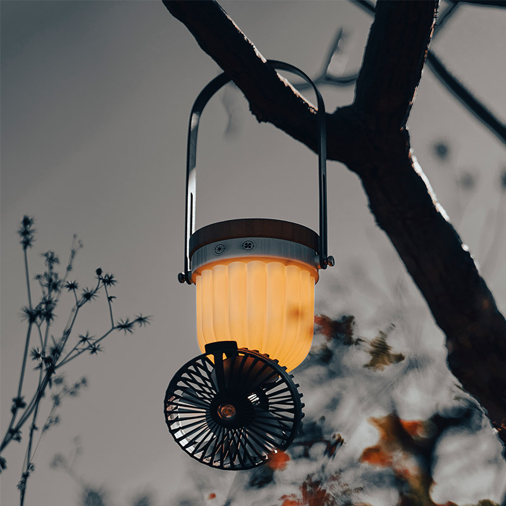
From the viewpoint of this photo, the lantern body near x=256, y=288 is 72.0 centimetres away.
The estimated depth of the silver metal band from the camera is 71.9 centimetres.
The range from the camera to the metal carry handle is 86.8 centimetres.
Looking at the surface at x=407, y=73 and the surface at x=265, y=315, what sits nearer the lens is the surface at x=265, y=315.
